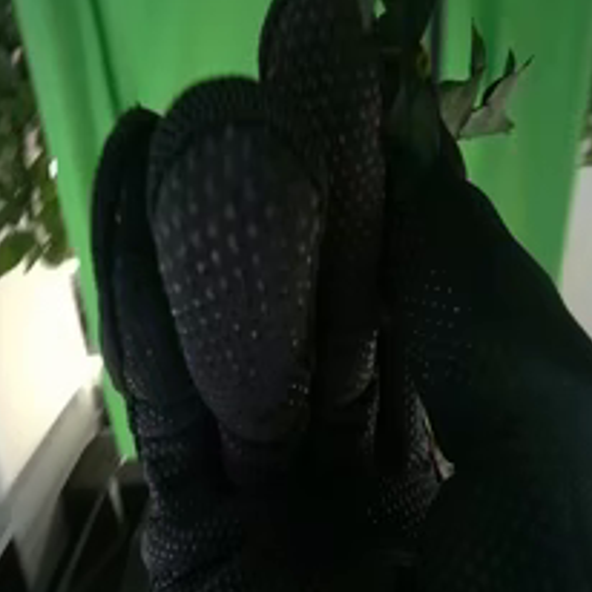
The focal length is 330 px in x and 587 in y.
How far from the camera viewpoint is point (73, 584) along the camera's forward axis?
8.074 feet

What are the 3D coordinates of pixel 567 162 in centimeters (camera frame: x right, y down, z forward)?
(93.6, -26.0, 112.4)

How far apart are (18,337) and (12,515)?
2.544ft

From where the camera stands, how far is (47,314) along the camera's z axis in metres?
2.833

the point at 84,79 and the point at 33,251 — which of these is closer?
the point at 84,79

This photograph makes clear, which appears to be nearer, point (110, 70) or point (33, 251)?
point (110, 70)

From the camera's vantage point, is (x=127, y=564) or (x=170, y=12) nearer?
(x=170, y=12)

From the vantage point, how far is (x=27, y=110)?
230.4 centimetres

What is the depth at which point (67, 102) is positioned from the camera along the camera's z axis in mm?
1137

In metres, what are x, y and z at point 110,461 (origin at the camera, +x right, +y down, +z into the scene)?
(-1.782, 0.893, 3.074)

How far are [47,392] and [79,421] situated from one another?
1.381 ft

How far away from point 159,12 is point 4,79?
1929 millimetres

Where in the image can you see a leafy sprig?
(489, 110)

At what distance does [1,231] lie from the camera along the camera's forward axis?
239.6 centimetres

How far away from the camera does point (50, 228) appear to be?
2.614 meters

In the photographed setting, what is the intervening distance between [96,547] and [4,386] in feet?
3.257

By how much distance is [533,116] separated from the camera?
1.108 meters

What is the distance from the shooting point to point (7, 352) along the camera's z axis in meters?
2.456
